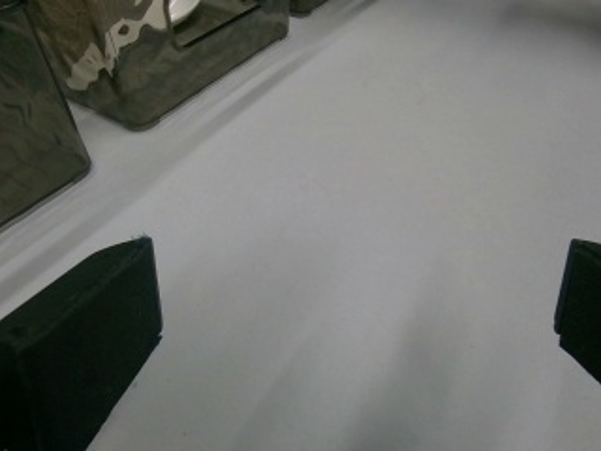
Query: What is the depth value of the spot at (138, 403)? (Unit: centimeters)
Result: 13.3
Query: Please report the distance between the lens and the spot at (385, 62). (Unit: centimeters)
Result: 28.5
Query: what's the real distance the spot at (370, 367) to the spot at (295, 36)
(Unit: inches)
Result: 9.9
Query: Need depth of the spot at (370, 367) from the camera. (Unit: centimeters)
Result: 14.2
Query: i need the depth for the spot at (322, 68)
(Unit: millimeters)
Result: 276
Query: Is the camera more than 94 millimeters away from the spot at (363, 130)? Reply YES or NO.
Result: YES.
